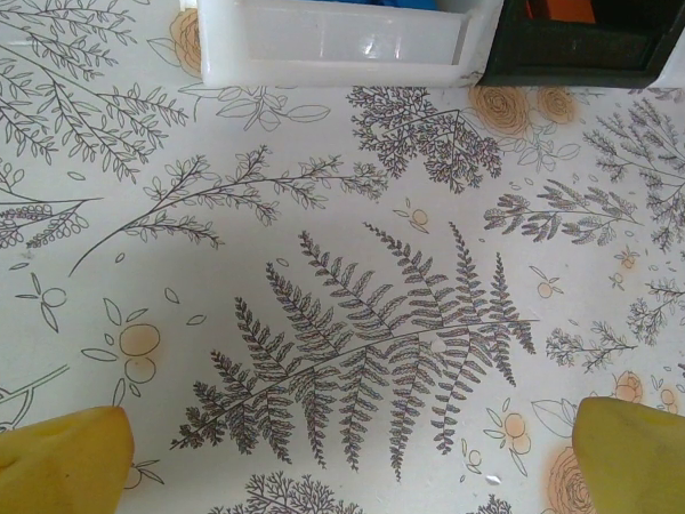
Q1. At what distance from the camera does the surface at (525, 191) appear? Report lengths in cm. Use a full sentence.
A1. From the look of it, the surface at (525, 191) is 23.0 cm from the camera.

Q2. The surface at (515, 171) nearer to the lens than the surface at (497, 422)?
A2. nope

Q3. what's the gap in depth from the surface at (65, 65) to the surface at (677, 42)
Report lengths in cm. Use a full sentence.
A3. How much farther the surface at (677, 42) is than the surface at (65, 65) from the camera: 6.3 cm.

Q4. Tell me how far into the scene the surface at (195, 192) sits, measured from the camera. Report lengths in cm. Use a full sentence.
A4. Along the camera's viewing axis, the surface at (195, 192) is 17.2 cm out.

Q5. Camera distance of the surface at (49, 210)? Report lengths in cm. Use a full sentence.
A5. The surface at (49, 210) lies at roughly 15.3 cm from the camera.

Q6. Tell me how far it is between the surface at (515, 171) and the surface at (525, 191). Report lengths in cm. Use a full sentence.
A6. The vector from the surface at (515, 171) to the surface at (525, 191) has a length of 1.1 cm.

